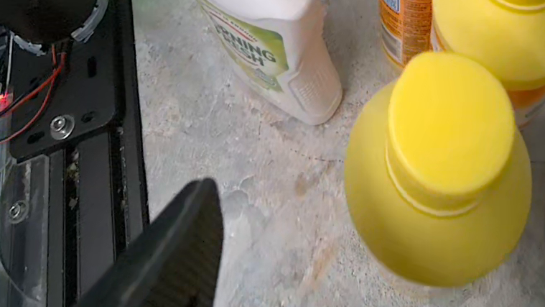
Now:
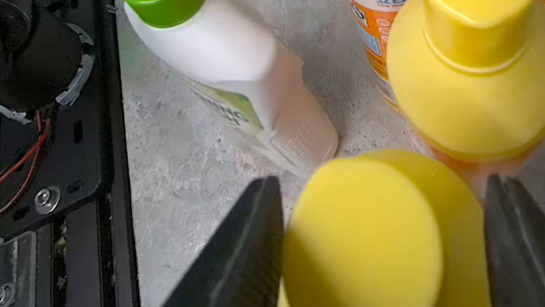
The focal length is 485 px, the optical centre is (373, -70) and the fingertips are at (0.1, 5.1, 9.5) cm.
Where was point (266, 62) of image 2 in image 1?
[303, 5]
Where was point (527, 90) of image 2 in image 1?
out of view
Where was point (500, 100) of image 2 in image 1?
[537, 35]
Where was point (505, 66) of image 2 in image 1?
out of view
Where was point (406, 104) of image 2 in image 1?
[449, 38]
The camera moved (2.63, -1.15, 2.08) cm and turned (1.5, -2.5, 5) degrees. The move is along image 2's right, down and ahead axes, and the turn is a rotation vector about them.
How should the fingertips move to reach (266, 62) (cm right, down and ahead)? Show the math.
Same point in image 1: (303, 5)
Lens distortion: small
Without the rotation = (303, 5) rotated by (-1.5, 2.5, -5) degrees = (332, 23)
Shift in x = 332 - 266 = 66 px
Pixels from centre = 332 - 373 = -41 px
Depth = (focal length * move right - pixels from centre * move ahead) / shift = (485 * 2.63 - (-41) * 2.08) / 66 = (1275.55 - (-85.28)) / 66 = 1360.83 / 66 = 20.6 cm
Right of the camera ~ -4.6 cm
Down from the camera ~ 5.2 cm
Offset = (right, down, depth) - fingertips = (-4.6, 5.2, 20.6) - (0.1, 5.1, 9.5) = (-4.7, 0.1, 11.1) cm
Between the fingers? no
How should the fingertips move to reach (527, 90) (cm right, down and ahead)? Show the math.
Same point in image 1: out of view, so can't triangulate
Depth by eye ~ 12.6 cm
Right of the camera ~ 4.0 cm
Down from the camera ~ 3.9 cm
Offset = (right, down, depth) - fingertips = (4.0, 3.9, 12.6) - (0.1, 5.1, 9.5) = (3.9, -1.2, 3.1) cm
Between the fingers? no
